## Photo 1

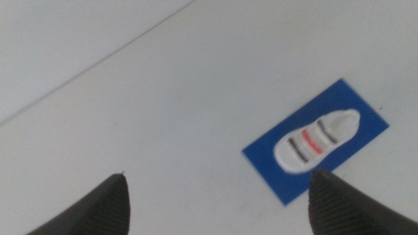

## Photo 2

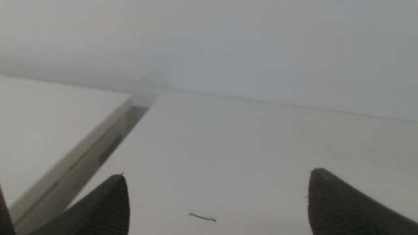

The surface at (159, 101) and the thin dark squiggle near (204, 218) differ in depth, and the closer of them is the thin dark squiggle near (204, 218).
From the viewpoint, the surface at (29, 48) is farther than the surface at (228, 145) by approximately 18.8 cm.
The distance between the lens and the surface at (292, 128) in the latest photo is 54.7 cm.
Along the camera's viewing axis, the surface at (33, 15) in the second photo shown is 63.0 cm out.
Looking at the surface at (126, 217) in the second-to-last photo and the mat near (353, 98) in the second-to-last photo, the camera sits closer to the surface at (126, 217) in the second-to-last photo.
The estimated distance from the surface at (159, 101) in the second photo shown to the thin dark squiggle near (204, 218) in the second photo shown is 32.4 cm.
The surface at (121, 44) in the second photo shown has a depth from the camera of 63.0 cm.
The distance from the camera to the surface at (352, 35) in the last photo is 55.1 cm.
